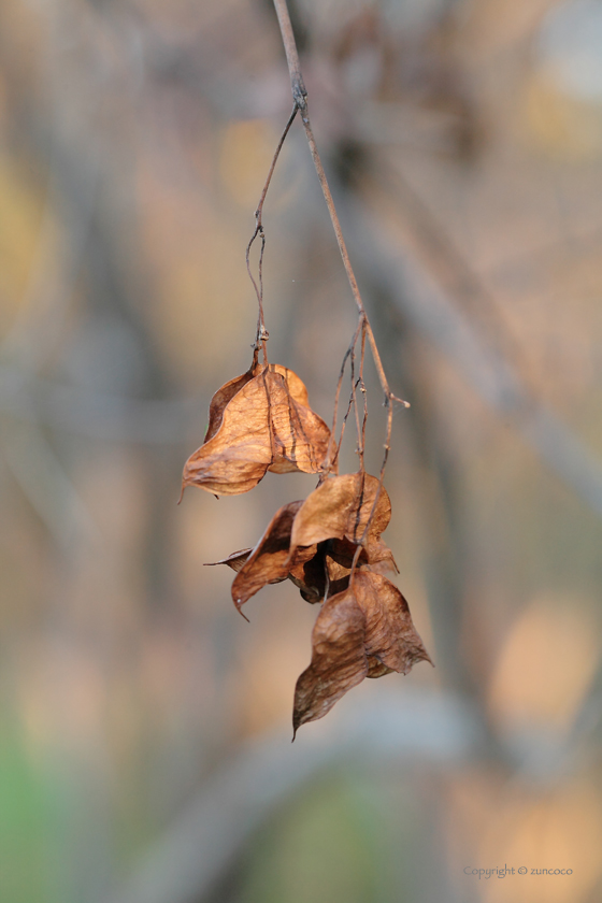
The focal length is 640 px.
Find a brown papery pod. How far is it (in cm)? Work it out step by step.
Pixel: (357, 643)
Edges: (292, 722), (398, 589)
Apparent size = √((398 - 292)² + (722 - 589)²) = 170 px
Real size ≈ 2.5 cm
Depth = focal length × real size / apparent size = 640 × 2.5 / 170 = 9.4 cm
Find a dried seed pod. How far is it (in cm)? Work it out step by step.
Pixel: (257, 433)
Edges: (183, 487), (306, 397)
Apparent size = √((306 - 183)² + (487 - 397)²) = 152 px
Real size ≈ 2.5 cm
Depth = focal length × real size / apparent size = 640 × 2.5 / 152 = 10.5 cm
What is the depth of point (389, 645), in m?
0.095
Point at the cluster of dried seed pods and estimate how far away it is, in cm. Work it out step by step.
Pixel: (309, 535)
Edges: (241, 377), (373, 674)
Apparent size = √((373 - 241)² + (674 - 377)²) = 325 px
Real size ≈ 4.8 cm
Depth = focal length × real size / apparent size = 640 × 4.8 / 325 = 9.5 cm
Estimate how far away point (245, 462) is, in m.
0.100
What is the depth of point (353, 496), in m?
0.094
